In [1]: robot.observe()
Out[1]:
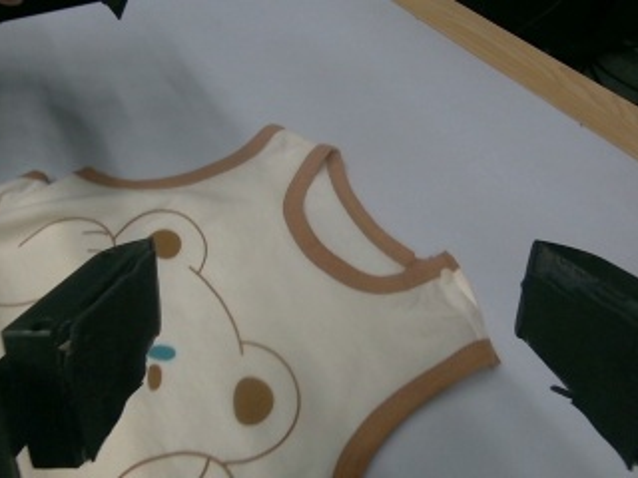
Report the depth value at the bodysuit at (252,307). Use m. Somewhere near 0.239m.
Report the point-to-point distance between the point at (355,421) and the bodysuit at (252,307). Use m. 0.080m
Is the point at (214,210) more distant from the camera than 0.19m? yep
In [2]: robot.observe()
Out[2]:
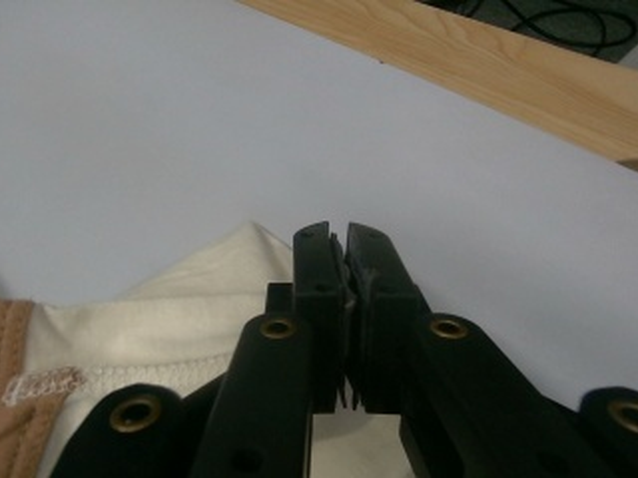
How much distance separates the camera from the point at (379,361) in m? It's 0.082m away.
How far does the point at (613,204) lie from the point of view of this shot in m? Maybe 0.184m.
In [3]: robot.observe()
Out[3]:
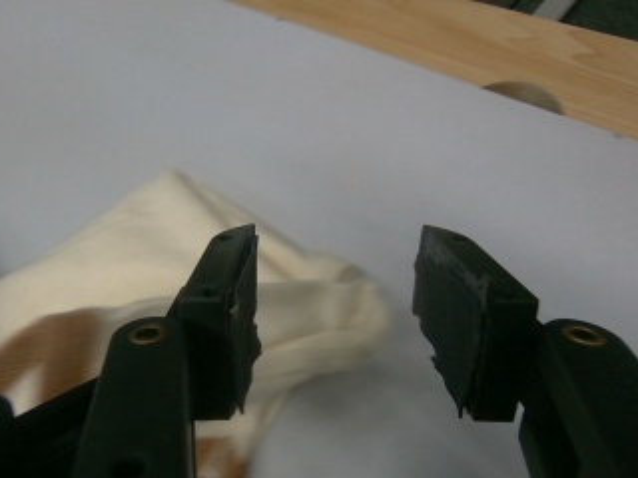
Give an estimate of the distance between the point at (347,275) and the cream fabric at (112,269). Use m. 0.094m
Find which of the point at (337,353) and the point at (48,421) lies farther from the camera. That would be the point at (337,353).
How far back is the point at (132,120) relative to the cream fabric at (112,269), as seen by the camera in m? Just about 0.070m.
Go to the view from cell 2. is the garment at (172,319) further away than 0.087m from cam yep
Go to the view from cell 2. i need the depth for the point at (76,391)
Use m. 0.153m.
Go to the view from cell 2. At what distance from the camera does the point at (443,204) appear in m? It's 0.190m away.
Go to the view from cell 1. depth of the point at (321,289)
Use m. Its depth is about 0.248m.
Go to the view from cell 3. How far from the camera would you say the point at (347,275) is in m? Somewhere near 0.173m.
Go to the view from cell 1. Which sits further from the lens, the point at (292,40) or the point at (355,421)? I'd go with the point at (292,40).
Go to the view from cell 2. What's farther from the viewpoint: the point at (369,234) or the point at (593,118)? Probably the point at (593,118).
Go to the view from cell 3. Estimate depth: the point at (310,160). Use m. About 0.211m.
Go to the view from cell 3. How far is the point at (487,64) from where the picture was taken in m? Approximately 0.265m.
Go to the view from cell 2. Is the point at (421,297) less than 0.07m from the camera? nope
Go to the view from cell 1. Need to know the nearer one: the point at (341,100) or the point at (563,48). The closer one is the point at (341,100).
